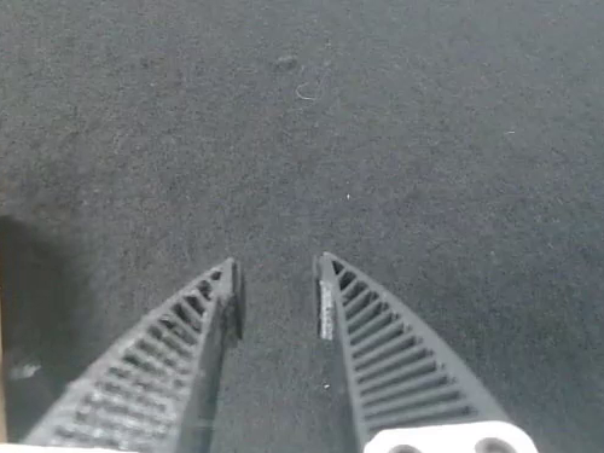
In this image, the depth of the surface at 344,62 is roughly 27 cm.
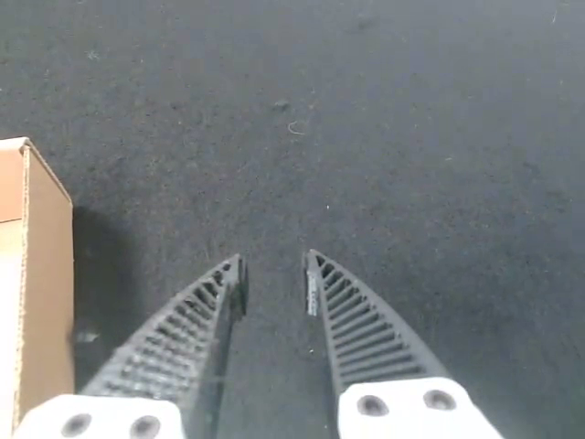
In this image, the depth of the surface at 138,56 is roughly 30 cm.
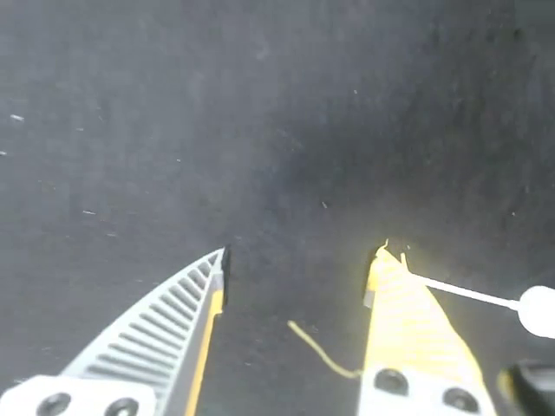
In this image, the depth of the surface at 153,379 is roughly 8 cm.
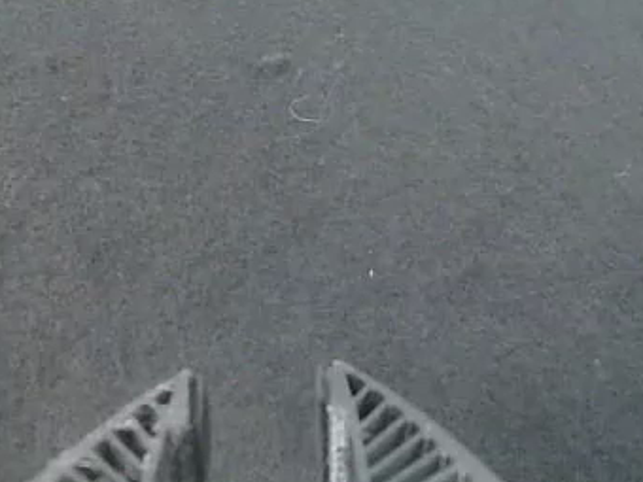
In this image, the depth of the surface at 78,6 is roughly 29 cm.
